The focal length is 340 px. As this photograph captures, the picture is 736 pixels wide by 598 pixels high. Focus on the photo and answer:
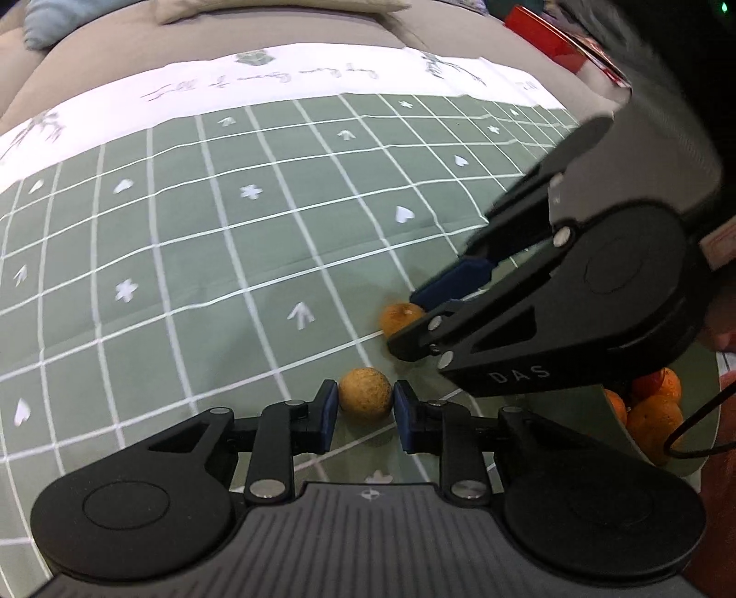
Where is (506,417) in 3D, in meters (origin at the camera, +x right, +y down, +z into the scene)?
(0.041, 0.033, 0.093)

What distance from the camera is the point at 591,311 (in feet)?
0.210

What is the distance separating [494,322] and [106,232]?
237 mm

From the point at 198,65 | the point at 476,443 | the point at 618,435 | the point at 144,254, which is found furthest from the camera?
the point at 198,65

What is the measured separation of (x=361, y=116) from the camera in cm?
29.3

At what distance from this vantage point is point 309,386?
0.567 ft

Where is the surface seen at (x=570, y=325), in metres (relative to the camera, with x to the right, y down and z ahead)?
(0.045, 0.004, 0.068)

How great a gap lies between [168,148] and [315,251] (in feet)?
0.535

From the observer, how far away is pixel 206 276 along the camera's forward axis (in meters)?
0.185

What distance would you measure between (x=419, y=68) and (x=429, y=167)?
239 mm

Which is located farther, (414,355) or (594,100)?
(594,100)

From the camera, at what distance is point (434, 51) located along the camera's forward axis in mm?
476

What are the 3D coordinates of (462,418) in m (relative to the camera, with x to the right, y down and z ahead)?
(0.028, 0.033, 0.096)

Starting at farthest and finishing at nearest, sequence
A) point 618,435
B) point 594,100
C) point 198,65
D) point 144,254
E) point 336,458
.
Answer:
point 594,100
point 198,65
point 144,254
point 336,458
point 618,435

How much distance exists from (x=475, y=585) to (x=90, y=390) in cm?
19.6

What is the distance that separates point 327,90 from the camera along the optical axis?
0.306 meters

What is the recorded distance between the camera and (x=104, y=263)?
169 millimetres

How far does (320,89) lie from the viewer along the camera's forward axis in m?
0.305

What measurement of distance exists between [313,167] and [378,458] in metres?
0.207

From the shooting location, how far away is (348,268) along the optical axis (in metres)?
0.210

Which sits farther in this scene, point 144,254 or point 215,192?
point 215,192

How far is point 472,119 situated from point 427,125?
0.079 m

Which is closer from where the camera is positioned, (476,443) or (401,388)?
(476,443)
